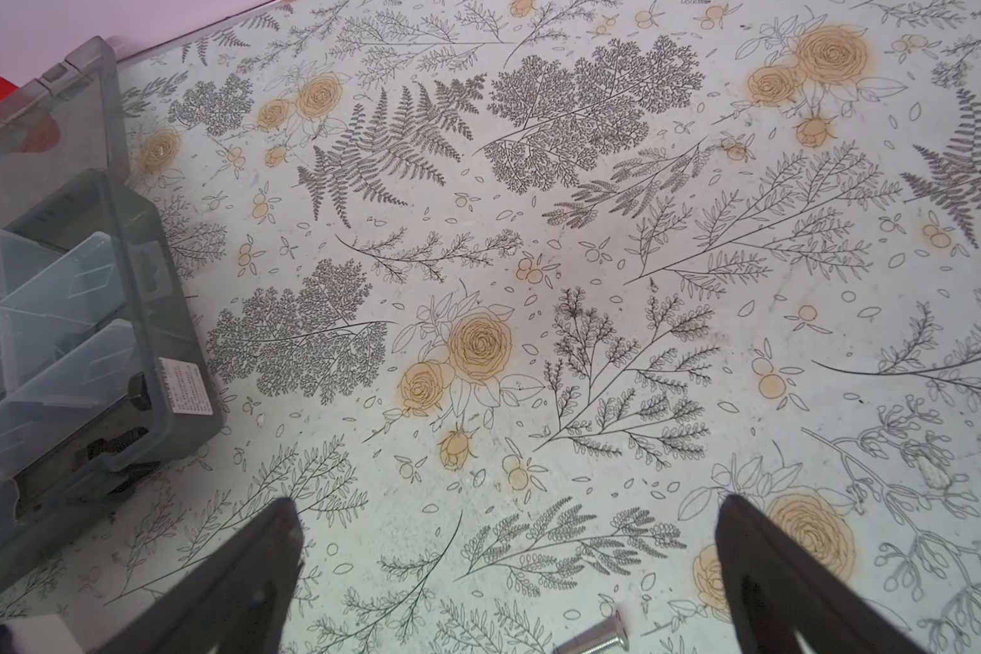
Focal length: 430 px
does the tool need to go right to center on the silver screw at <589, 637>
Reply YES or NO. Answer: YES
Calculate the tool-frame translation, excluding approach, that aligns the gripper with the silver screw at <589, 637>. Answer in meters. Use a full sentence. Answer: In the gripper frame, pointing the fingers straight at the silver screw at <589, 637> calls for a shift of 0.038 meters to the right and 0.145 meters down.
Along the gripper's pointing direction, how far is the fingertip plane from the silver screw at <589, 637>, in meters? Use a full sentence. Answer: The remaining forward travel before the fingers are even with the silver screw at <589, 637> is 0.049 meters.
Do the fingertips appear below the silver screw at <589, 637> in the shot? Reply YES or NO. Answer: NO.
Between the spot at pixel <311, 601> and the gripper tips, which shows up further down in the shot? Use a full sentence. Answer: The spot at pixel <311, 601> is further down in the shot.
